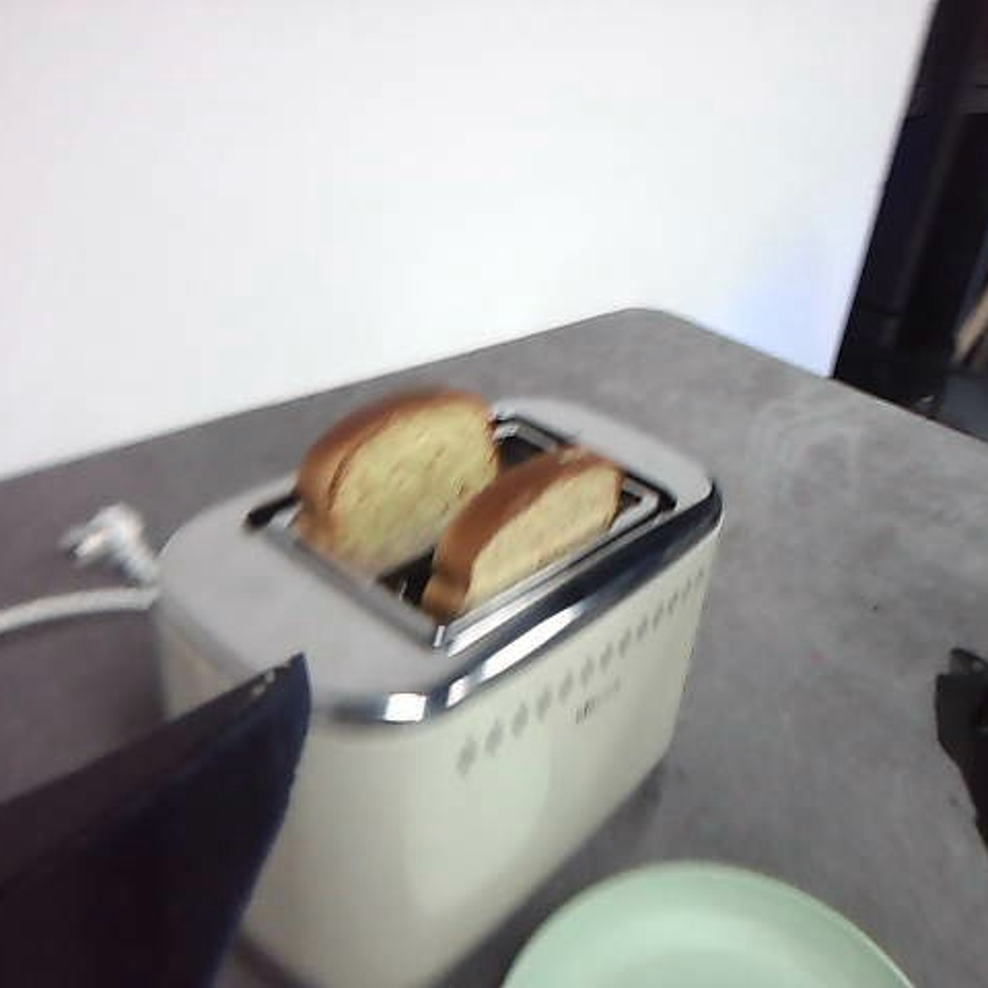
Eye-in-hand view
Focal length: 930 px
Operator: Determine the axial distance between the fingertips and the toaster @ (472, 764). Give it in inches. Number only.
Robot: 7.1
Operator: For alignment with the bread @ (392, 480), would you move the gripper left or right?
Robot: left
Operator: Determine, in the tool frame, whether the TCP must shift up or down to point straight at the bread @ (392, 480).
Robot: down
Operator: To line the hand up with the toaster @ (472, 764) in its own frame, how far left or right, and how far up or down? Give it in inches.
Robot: 2.3 to the left, then 5.8 down
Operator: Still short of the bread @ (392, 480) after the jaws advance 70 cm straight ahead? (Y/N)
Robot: N
